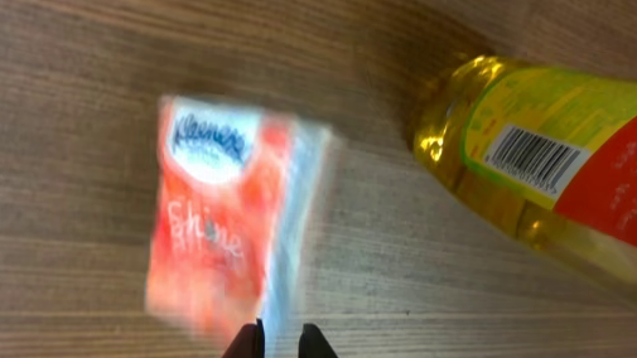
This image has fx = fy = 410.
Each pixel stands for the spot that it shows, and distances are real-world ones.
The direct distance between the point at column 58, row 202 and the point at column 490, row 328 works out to 269mm.
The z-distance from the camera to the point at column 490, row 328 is 282mm.
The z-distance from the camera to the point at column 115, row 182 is 149mm.
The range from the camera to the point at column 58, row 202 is 143mm.
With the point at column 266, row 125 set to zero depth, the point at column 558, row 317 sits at 146mm.
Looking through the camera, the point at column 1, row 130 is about 127mm away.
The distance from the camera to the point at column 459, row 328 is 268mm.
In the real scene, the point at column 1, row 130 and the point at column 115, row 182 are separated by 40mm, point to point.
